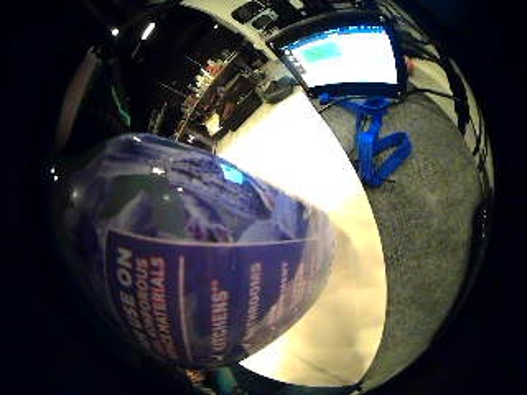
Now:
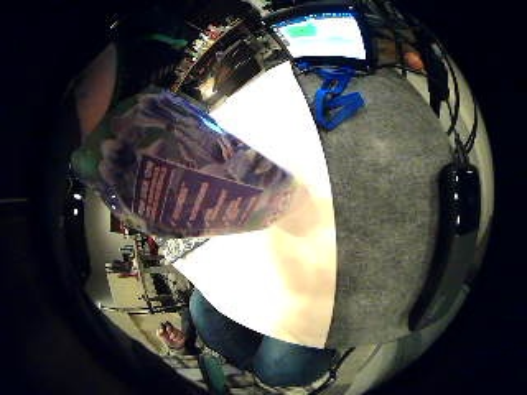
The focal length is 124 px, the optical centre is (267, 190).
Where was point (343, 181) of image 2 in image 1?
[397, 254]
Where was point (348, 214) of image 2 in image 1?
[400, 289]
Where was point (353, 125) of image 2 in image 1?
[403, 178]
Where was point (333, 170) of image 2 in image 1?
[386, 240]
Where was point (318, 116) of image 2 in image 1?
[366, 171]
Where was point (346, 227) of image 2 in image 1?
[398, 301]
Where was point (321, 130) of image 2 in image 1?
[367, 187]
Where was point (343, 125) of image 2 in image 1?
[391, 179]
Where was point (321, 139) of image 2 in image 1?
[369, 199]
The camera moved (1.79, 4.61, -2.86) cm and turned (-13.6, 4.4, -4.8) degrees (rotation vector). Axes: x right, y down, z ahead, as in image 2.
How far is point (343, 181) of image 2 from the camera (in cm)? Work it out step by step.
Match in image 1: (397, 254)
Lens distortion: too large to triangulate
Depth by eye ~ 9.9 cm
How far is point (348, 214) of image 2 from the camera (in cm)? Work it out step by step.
Match in image 1: (400, 289)
Lens distortion: too large to triangulate
Depth by eye ~ 9.2 cm
